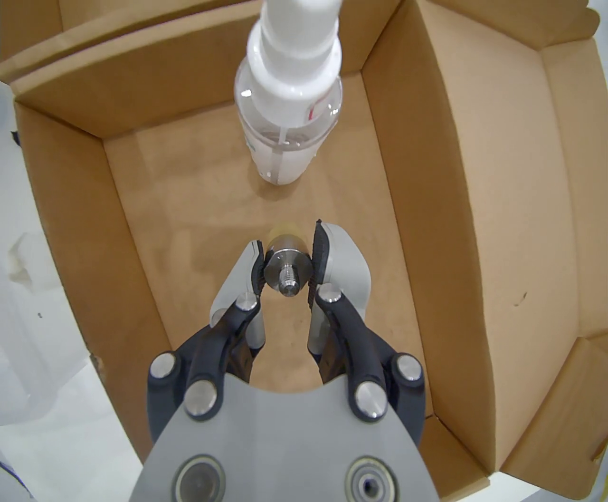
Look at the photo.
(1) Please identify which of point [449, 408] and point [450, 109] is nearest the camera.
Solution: It looks like point [450, 109] is nearer.
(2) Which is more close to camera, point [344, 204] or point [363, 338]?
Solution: It looks like point [363, 338] is nearer.
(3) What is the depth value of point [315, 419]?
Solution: Its depth is about 5.3 centimeters.
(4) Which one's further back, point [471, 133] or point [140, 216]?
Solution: Looks like point [140, 216].
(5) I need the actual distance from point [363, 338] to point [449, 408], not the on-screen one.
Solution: Somewhere around 19.1 centimeters.
